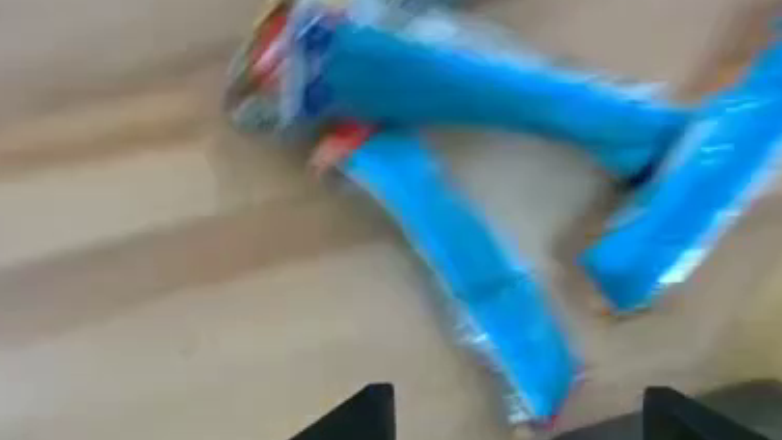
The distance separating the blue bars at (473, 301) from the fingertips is 4.6 inches.
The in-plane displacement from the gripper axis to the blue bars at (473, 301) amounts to 0.2 inches to the left and 0.9 inches down.
